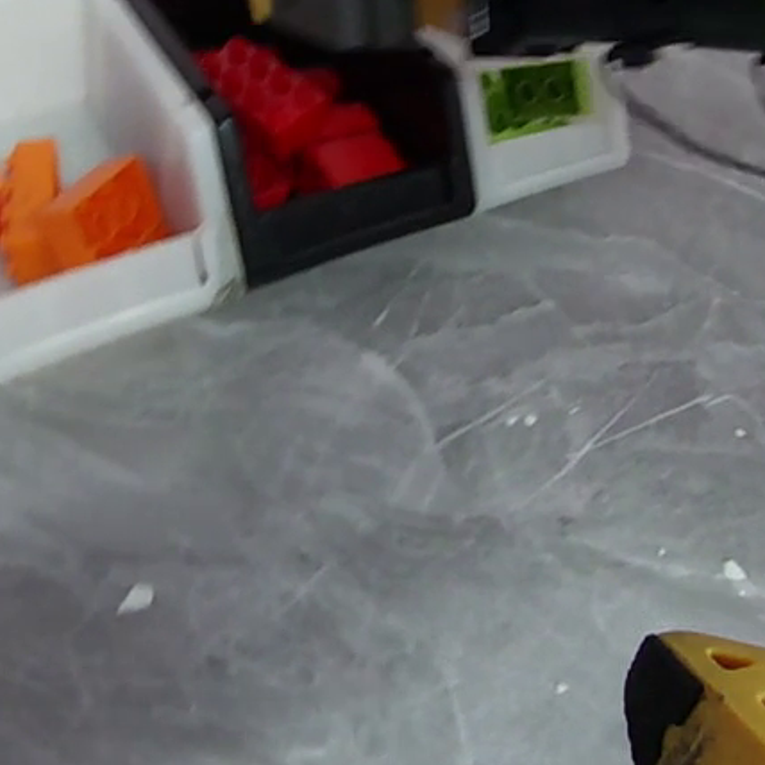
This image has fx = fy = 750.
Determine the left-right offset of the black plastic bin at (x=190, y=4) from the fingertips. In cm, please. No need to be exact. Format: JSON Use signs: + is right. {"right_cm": -6}
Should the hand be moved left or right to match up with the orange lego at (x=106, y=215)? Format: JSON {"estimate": "left"}
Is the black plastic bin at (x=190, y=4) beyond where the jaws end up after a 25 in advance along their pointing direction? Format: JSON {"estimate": false}
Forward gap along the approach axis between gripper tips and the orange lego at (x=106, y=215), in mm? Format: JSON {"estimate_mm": 215}
